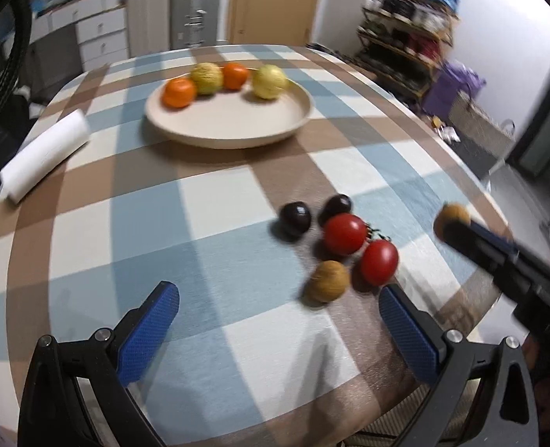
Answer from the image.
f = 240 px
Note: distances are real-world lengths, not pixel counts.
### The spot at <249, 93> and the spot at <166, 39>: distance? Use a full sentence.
From the spot at <249, 93> to the spot at <166, 39> it is 189.3cm.

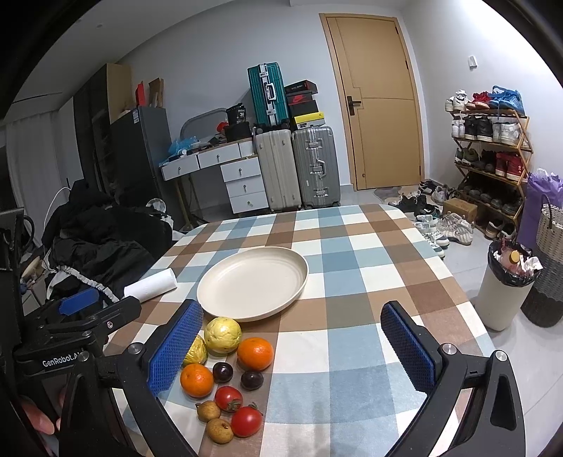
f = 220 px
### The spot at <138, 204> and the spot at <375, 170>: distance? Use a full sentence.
From the spot at <138, 204> to the spot at <375, 170> it is 297.0cm.

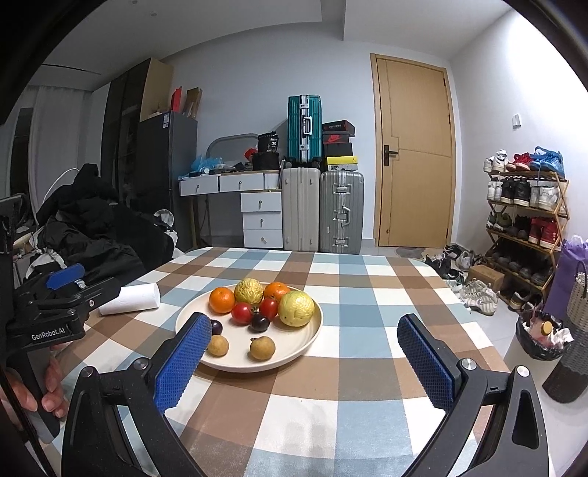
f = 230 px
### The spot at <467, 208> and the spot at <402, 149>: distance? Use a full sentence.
From the spot at <467, 208> to the spot at <402, 149> it is 110.2cm.

